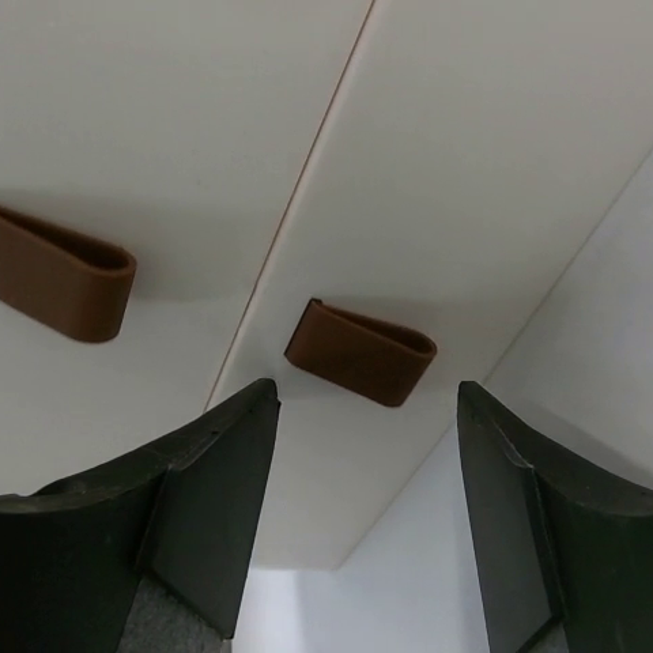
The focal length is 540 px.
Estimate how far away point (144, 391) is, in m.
0.15
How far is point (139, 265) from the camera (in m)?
0.12
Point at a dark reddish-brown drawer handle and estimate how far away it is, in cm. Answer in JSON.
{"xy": [64, 278], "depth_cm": 11.2}
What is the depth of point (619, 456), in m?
0.12
